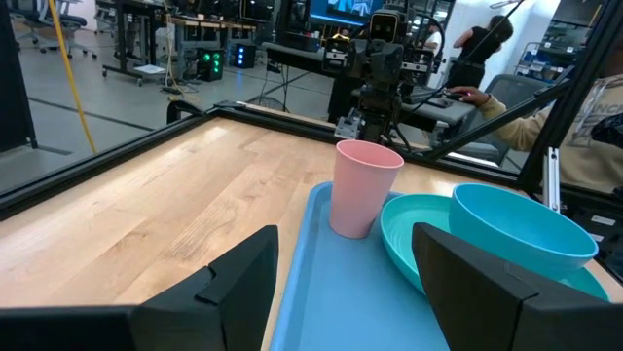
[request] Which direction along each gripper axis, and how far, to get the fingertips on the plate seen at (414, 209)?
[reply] Right: 135 millimetres / down: 143 millimetres / forward: 321 millimetres.
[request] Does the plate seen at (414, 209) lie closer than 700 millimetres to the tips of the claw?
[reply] Yes.
